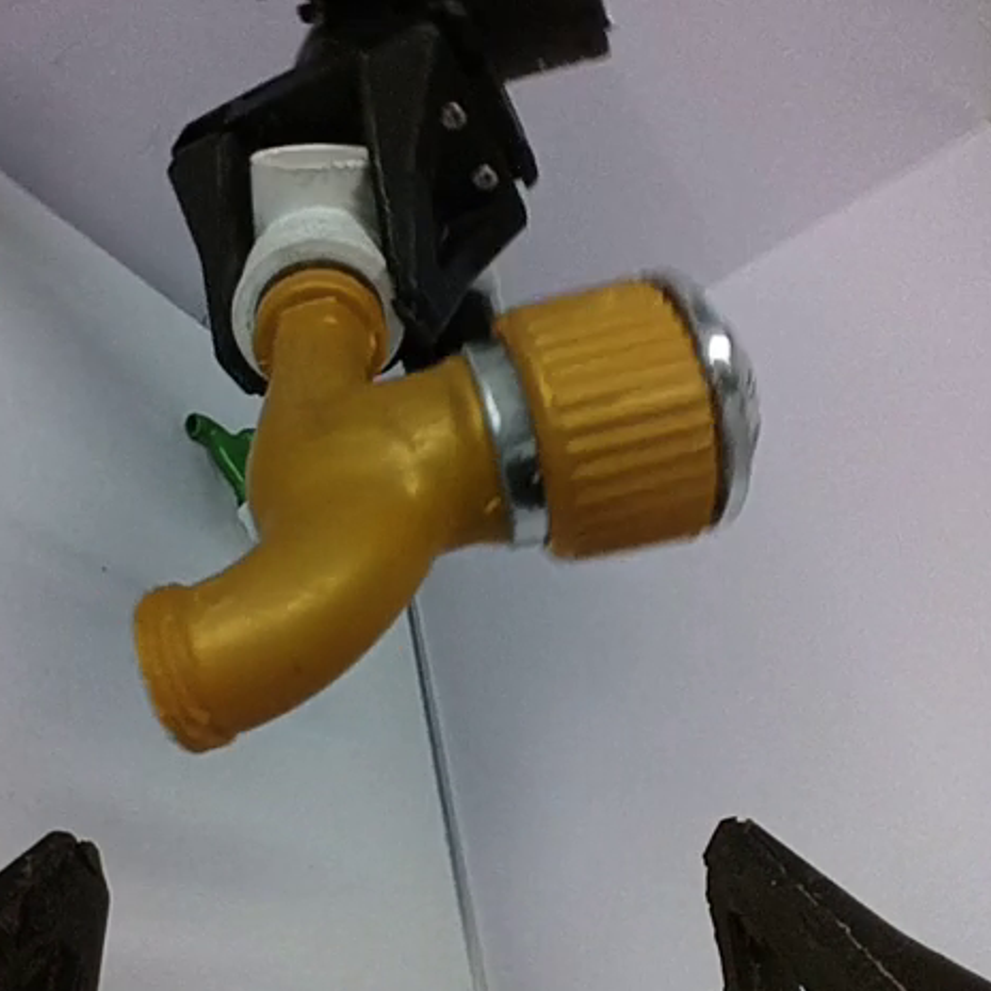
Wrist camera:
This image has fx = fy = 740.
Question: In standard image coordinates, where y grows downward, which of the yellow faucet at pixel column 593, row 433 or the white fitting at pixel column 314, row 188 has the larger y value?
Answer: the yellow faucet

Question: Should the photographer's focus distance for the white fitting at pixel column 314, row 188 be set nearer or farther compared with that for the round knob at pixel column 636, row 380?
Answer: farther

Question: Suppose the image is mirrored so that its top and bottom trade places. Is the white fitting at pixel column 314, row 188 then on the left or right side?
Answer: left

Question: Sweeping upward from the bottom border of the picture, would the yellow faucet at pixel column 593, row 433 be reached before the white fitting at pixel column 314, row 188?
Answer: yes

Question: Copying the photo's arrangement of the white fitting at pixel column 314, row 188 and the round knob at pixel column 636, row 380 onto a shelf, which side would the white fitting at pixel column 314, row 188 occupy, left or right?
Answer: left

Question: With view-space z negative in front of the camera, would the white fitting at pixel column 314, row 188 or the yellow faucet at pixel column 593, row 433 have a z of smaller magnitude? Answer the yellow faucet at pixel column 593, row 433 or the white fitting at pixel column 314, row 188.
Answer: the yellow faucet

